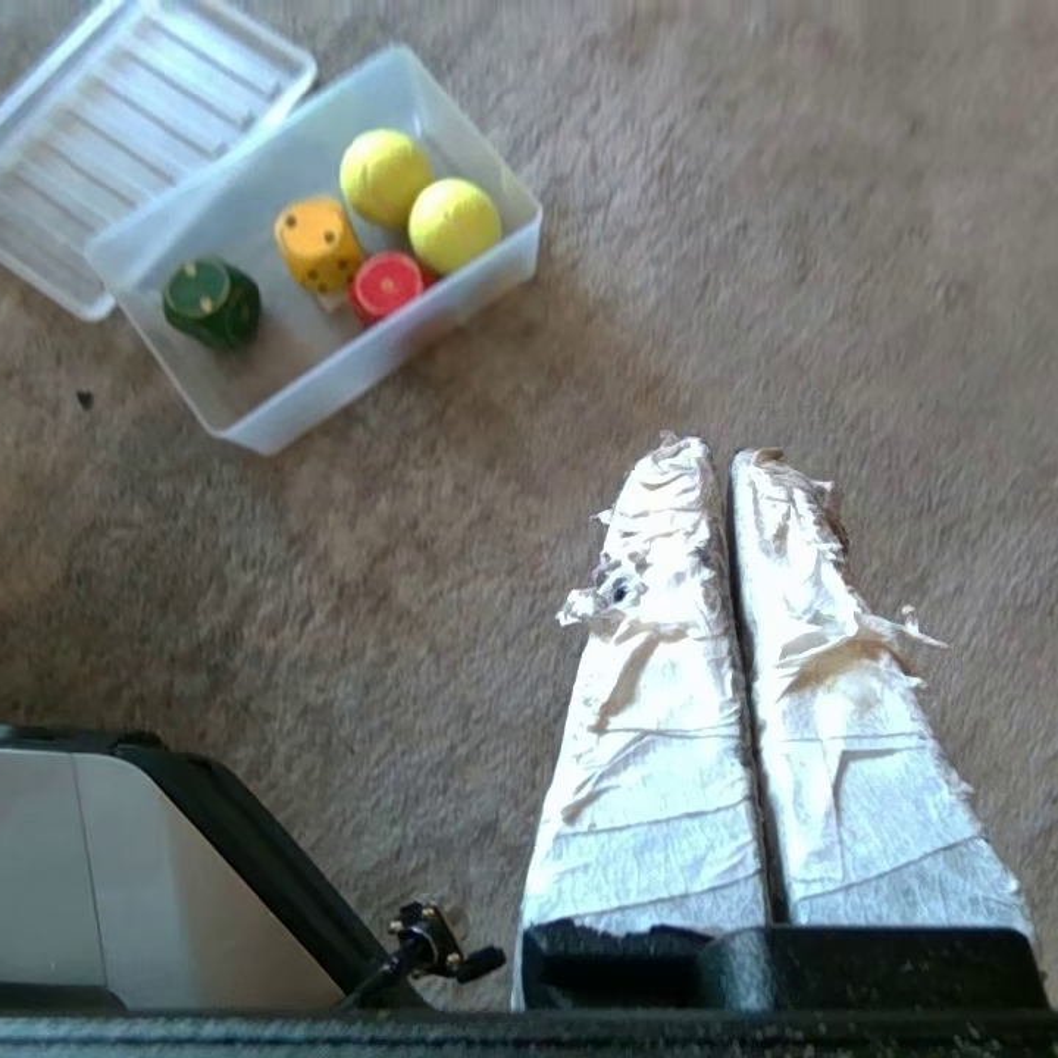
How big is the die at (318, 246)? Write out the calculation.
Actual size ~ 6.7 cm
Opposite edges: (301, 202), (337, 293)
Size in pixels = sqrt((337 - 301)**2 + (293 - 202)**2) = 98 px
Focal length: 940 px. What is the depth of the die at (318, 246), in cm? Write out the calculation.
Distance = focal length * actual size / size in pixels = 940 * 6.7 / 98 = 64.3 cm
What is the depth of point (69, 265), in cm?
71.8
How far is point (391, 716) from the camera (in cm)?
64.5
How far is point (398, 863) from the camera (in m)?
0.623
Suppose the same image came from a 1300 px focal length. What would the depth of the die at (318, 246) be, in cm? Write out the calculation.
Distance = focal length * actual size / size in pixels = 1300 * 6.7 / 98 = 88.9 cm
